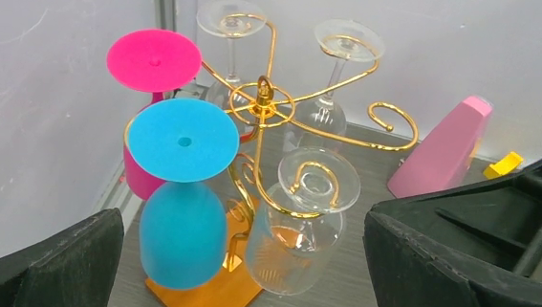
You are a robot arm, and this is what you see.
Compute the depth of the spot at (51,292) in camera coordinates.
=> 9.2 cm.
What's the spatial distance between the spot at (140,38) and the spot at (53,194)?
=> 29.9 cm.
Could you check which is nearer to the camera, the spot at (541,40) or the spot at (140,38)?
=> The spot at (140,38).
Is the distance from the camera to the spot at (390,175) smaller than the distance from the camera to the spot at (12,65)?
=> No.
